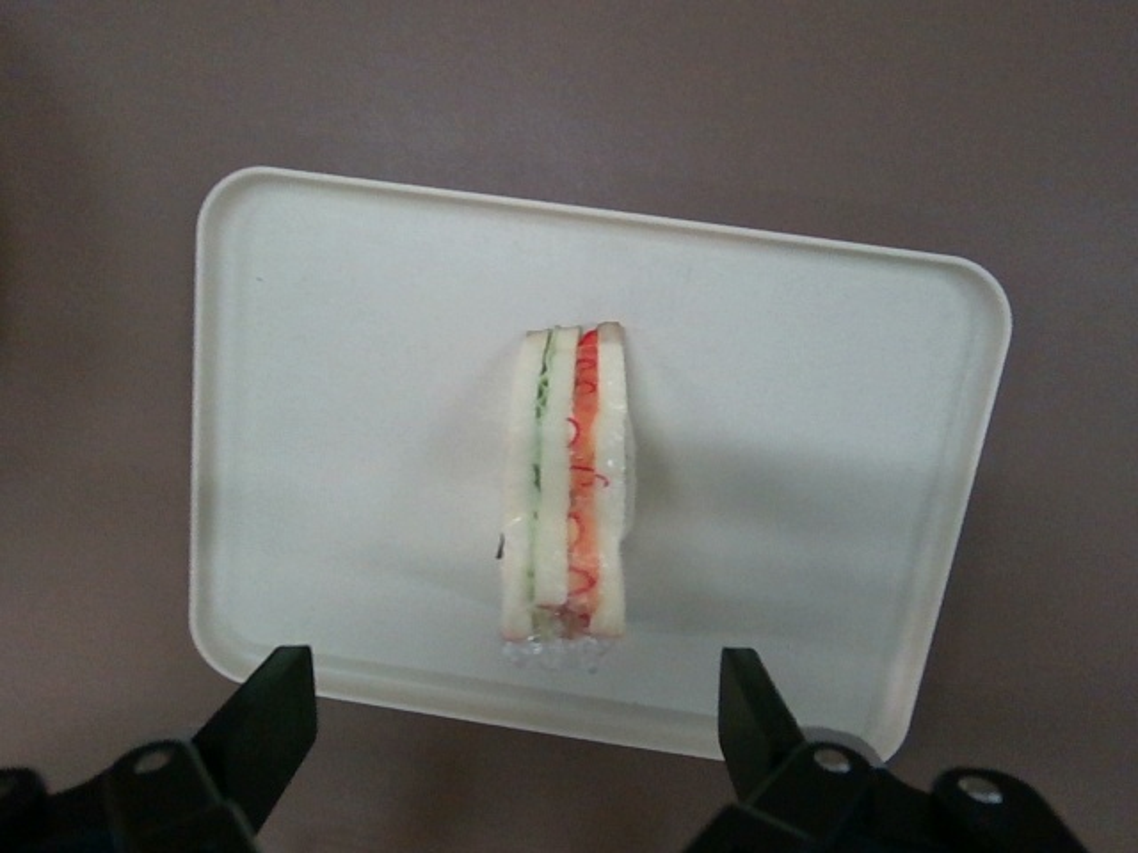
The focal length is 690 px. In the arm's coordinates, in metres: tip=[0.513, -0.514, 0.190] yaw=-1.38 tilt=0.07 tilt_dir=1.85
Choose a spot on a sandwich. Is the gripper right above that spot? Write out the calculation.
Sandwich: at (573, 482)
Going straight down, the gripper lands at: (564, 511)
Offset right in the image ≈ 0.004 m
Offset up in the image ≈ 0.011 m
Image right, in the arm's axes = (cos(yaw), sin(yaw)) = (cos(-1.38), sin(-1.38)) = (0.190, -0.982)
Image up, in the arm's axes = (-sin(yaw), cos(yaw)) = (0.982, 0.190)
Move = offset right * image right + offset up * image up = 0.004 * (0.190, -0.982) + 0.011 * (0.982, 0.190) = (0.012, -0.002) m
Goal = tip + move = (0.513, -0.514) + (0.012, -0.002) = (0.525, -0.516) m
Length of the move = sqrt(0.012^2 + (-0.002)^2) = 0.012 m
Lined up (within 0.02 m)? 0.012 < 0.02, so yes
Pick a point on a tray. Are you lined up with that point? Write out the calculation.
Tray: at (358, 340)
Going straight down, the gripper lands at: (564, 511)
Offset right in the image ≈ -0.105 m
Offset up in the image ≈ 0.069 m
Image right, in the arm's axes = (cos(yaw), sin(yaw)) = (cos(-1.38), sin(-1.38)) = (0.190, -0.982)
Image up, in the arm's axes = (-sin(yaw), cos(yaw)) = (0.982, 0.190)
Move = offset right * image right + offset up * image up = -0.105 * (0.190, -0.982) + 0.069 * (0.982, 0.190) = (0.048, 0.116) m
Goal = tip + move = (0.513, -0.514) + (0.048, 0.116) = (0.561, -0.398) m
Length of the move = sqrt(0.048^2 + 0.116^2) = 0.126 m
Lined up (within 0.02 m)? 0.126 >= 0.02, so no
